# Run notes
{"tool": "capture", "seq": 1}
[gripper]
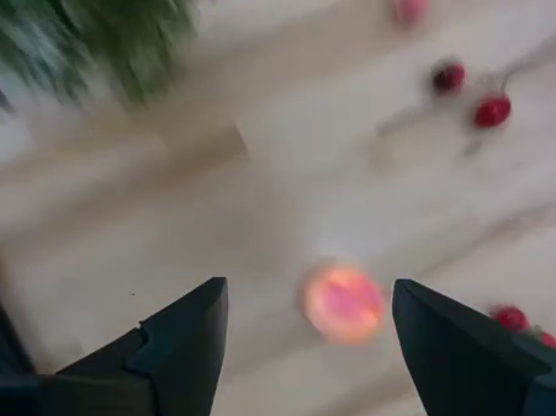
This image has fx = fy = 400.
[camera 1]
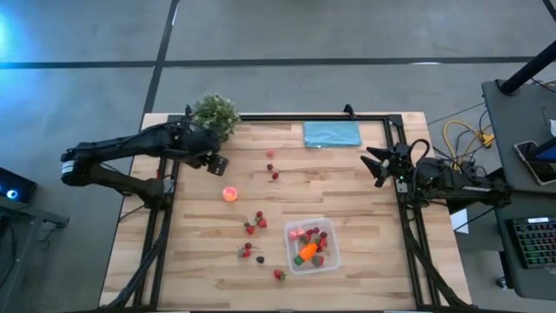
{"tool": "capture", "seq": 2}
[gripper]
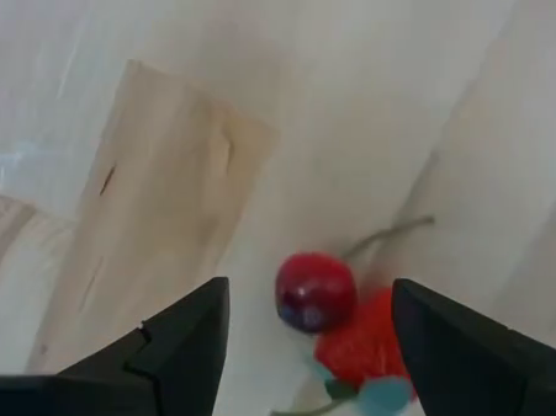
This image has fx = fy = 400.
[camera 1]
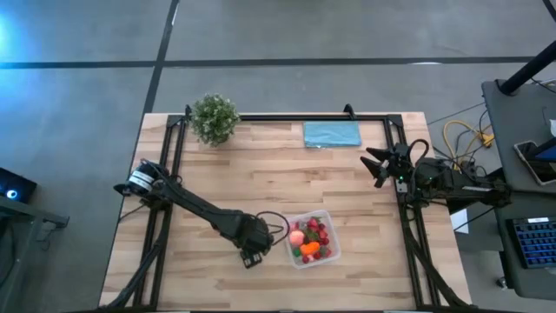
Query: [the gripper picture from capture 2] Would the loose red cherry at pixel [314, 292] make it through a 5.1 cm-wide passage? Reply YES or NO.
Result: YES
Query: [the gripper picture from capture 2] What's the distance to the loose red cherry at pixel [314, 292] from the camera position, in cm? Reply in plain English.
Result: Close to 11.3 cm.
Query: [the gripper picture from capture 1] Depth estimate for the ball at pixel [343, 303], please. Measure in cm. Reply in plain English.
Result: 30.6 cm or so.
